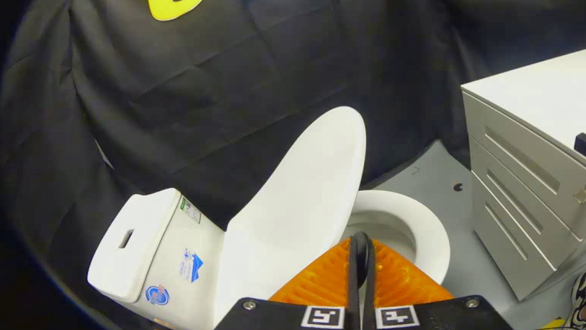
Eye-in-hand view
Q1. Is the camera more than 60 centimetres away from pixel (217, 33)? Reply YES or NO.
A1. YES

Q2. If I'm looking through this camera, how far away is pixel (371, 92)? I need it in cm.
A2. Measured from the camera, pixel (371, 92) is 99.7 centimetres away.

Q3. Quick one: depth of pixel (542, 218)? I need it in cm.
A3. Looking through the camera, pixel (542, 218) is about 21.9 centimetres away.

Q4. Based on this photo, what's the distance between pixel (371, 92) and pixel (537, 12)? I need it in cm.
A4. The distance separating pixel (371, 92) and pixel (537, 12) is roughly 78.6 centimetres.

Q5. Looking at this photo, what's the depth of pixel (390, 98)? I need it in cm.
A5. Pixel (390, 98) sits 102.0 centimetres from the camera.

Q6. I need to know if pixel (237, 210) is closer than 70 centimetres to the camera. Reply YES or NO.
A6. NO

